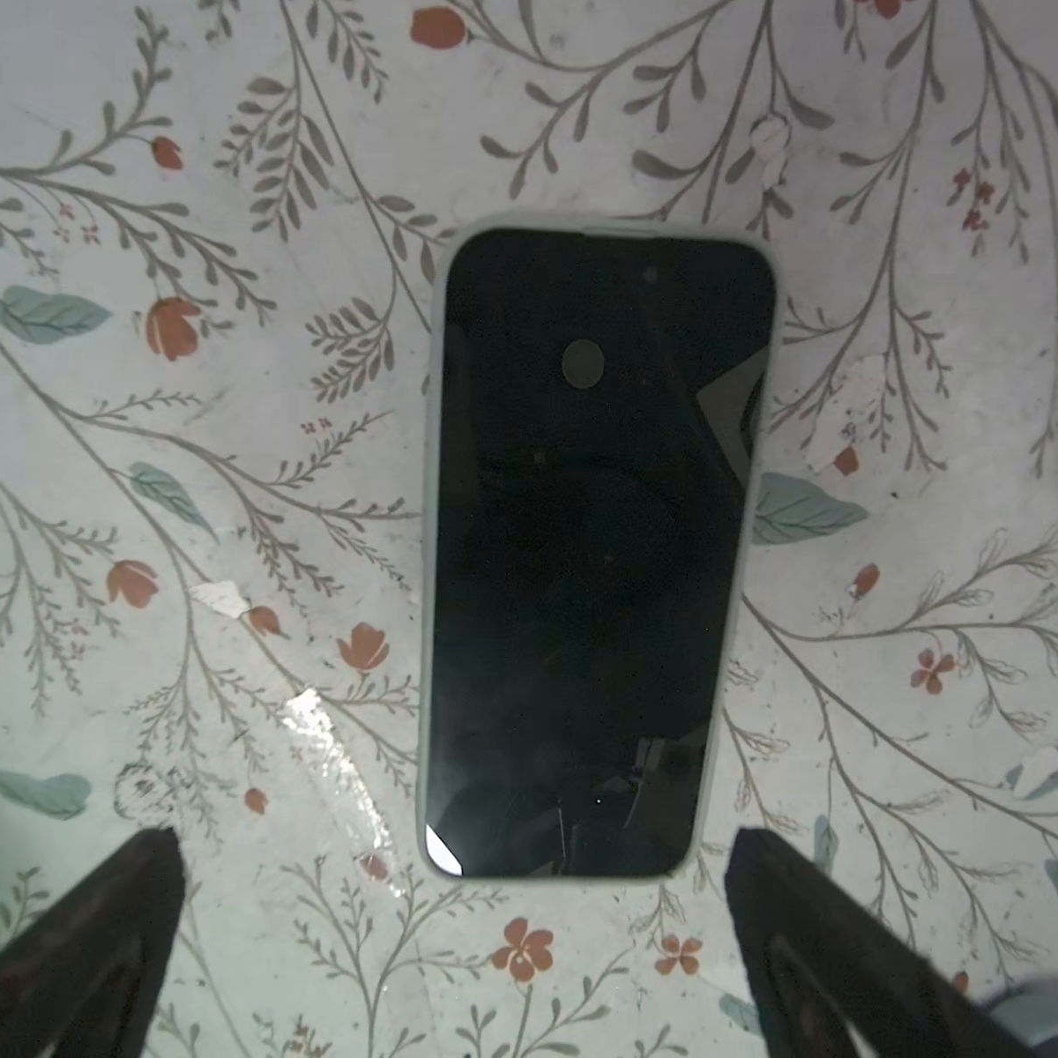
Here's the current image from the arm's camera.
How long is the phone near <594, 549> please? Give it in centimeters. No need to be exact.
15 centimeters
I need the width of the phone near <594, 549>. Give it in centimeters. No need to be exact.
8 centimeters
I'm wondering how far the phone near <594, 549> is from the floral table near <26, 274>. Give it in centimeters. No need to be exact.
14 centimeters
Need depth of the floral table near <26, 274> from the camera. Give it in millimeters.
126 millimeters
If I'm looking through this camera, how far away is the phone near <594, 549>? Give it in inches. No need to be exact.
6 inches
